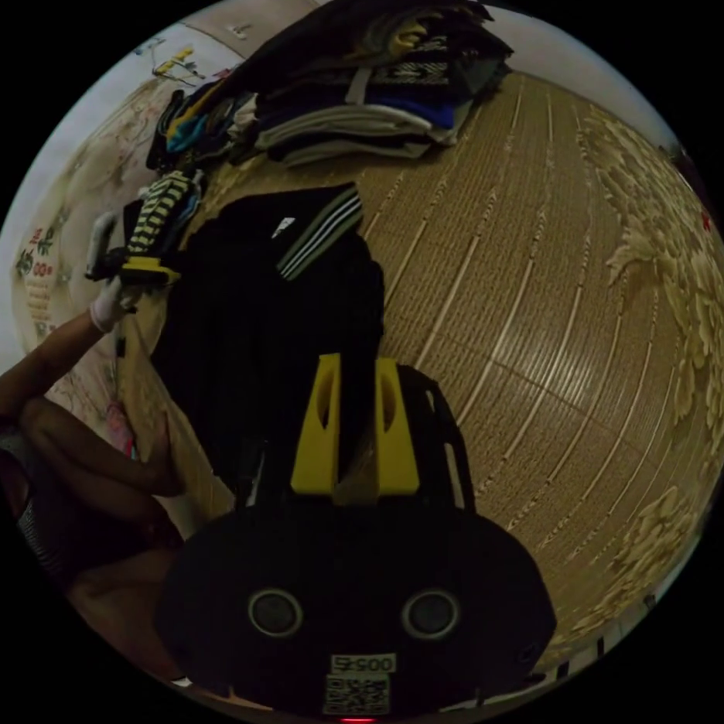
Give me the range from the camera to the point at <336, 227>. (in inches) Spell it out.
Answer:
Eight inches.
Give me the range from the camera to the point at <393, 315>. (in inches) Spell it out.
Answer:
Eight inches.
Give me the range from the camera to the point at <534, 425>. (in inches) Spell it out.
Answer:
Six inches.
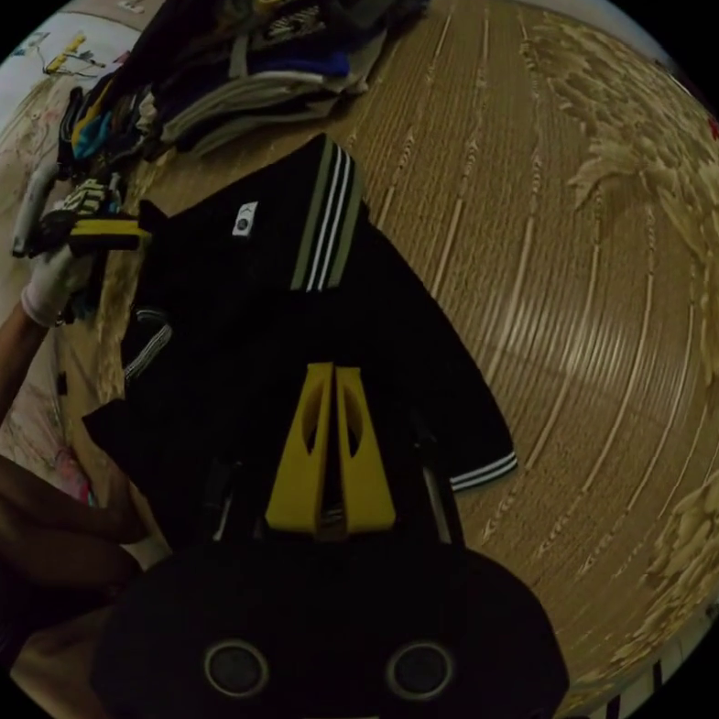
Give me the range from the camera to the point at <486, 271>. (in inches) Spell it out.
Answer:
Six inches.
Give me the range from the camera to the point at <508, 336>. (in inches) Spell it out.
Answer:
Six inches.
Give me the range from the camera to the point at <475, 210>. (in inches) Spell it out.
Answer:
Six inches.
